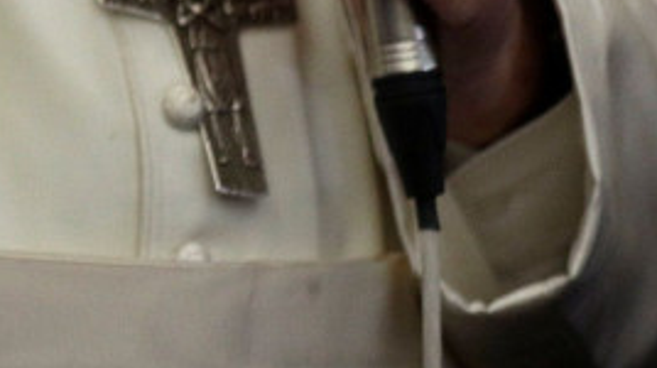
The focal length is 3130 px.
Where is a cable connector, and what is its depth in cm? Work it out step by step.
Position in the image: (415, 136)
Edges: (405, 72), (430, 229)
Span in the image = √((430 − 405)² + (229 − 72)²) = 159 px
Actual span ≈ 3.9 cm
Depth = focal length × actual span ÷ span in the image = 3130 × 3.9 ÷ 159 = 76.8 cm
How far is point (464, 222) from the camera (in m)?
0.891
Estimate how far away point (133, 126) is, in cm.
83.3
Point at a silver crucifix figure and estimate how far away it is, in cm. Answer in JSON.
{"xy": [202, 20], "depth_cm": 84.5}
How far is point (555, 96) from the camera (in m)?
0.915
